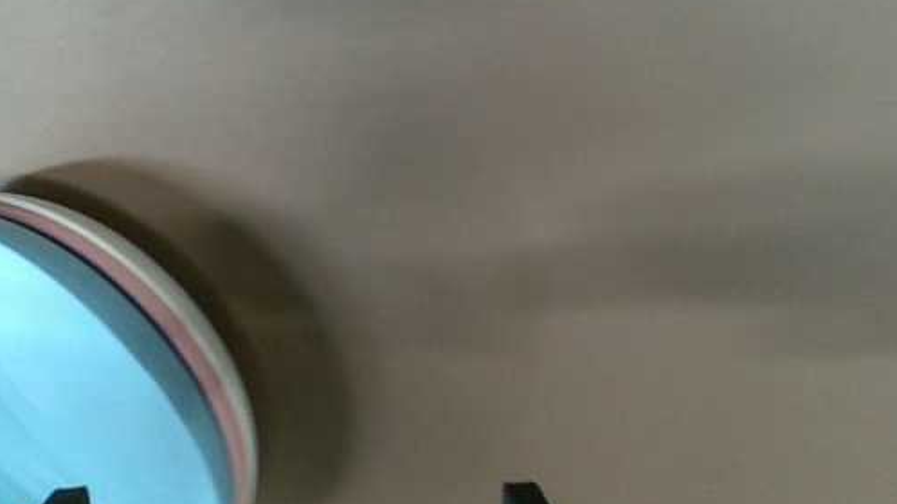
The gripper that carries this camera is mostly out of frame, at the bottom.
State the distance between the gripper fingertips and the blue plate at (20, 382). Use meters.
0.222m
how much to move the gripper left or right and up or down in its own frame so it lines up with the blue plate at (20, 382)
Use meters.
0.144m to the left / 0.028m down
